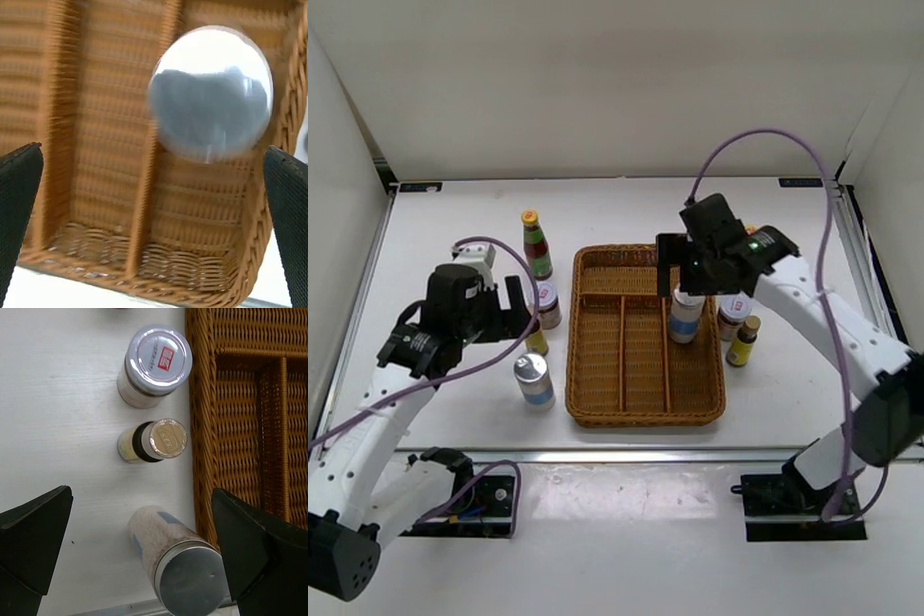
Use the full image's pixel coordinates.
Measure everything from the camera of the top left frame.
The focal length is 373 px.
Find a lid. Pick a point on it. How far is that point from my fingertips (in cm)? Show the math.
Where the fingertips would meet: pixel (151, 154), depth ≈ 14.9 cm
Lid: pixel (211, 93), depth ≈ 17.0 cm
Ahead = object depth - fingertip depth = 17.0 - 14.9 = 2.1 cm
Right of the fingertips ≈ 2.7 cm
Down from the fingertips ≈ -2.5 cm
Straight-line distance = sqrt(ahead^2 + right^2 + down^2) = sqrt(2.1^2 + 2.7^2 + (-2.5)^2) = 4.2 cm
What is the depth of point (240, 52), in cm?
16.5
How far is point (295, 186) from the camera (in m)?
0.113
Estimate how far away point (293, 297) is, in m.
0.114
